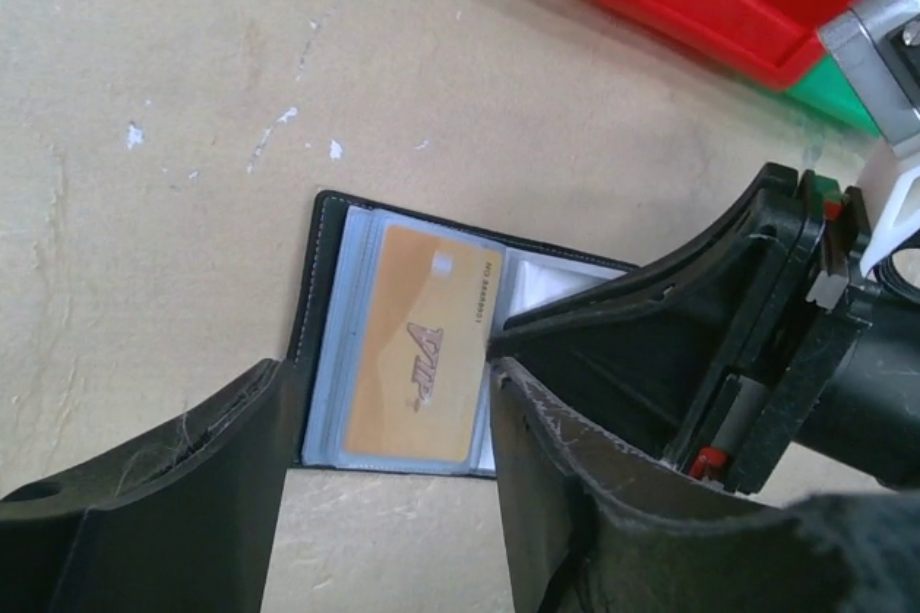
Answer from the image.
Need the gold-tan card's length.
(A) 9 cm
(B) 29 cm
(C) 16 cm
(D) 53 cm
A
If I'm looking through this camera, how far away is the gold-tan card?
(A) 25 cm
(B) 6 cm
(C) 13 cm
A
